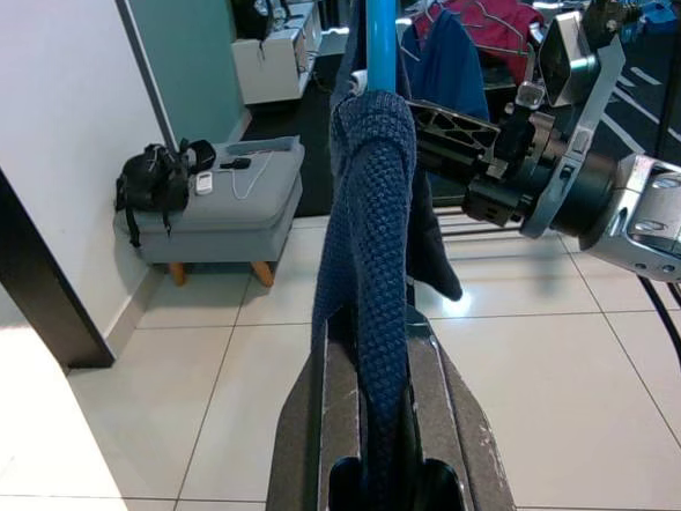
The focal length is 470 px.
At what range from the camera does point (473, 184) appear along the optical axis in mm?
251

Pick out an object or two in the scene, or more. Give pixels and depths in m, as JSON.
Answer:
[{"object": "knit fabric", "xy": [371, 192], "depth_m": 0.082}]

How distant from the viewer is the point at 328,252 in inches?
3.87

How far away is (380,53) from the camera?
0.307ft

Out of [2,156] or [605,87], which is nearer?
[605,87]

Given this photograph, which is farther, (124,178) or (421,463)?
(124,178)

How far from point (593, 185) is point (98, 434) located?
1.12 metres

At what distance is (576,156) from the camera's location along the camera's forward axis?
9.54 inches

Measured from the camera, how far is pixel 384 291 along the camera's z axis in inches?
2.95

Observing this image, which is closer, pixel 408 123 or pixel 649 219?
pixel 408 123

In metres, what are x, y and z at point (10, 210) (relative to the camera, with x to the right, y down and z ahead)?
(-0.697, -0.094, 0.971)

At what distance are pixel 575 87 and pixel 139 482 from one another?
1.04 m

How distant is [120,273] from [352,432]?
1.33 m

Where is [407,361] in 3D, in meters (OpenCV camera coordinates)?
(0.011, 0.017, 0.074)

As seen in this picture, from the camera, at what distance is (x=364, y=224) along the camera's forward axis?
8.0 cm

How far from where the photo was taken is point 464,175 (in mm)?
254

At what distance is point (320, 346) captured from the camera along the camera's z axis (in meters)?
0.08

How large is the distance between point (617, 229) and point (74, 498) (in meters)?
1.10
